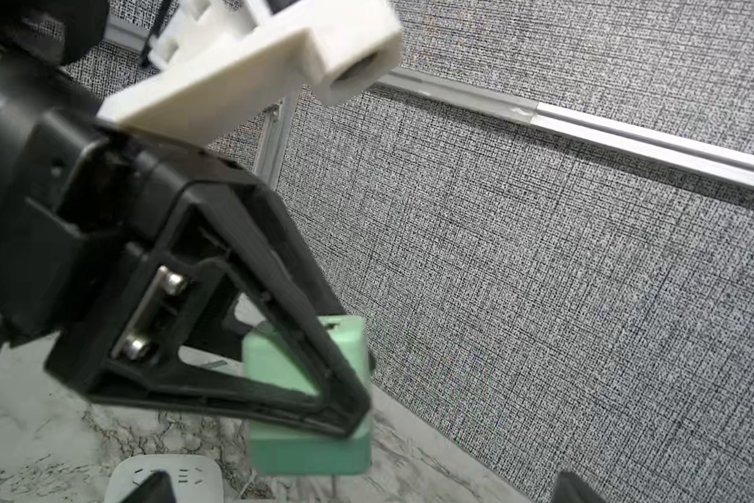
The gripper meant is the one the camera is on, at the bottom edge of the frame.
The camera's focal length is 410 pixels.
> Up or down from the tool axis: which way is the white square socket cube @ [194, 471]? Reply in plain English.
To aim directly at the white square socket cube @ [194, 471], the end effector must shift, in its own frame, down.
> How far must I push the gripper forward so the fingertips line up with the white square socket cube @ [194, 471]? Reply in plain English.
The approach depth from the fingertips to the white square socket cube @ [194, 471] is about 22.0 centimeters.
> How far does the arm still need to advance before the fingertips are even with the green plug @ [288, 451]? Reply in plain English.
For the fingertips to be even with the green plug @ [288, 451], the arm must advance 3.0 centimeters.
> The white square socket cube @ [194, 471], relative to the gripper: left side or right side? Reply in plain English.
The side of the gripper that the white square socket cube @ [194, 471] is on is the left.
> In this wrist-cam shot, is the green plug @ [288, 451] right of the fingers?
No
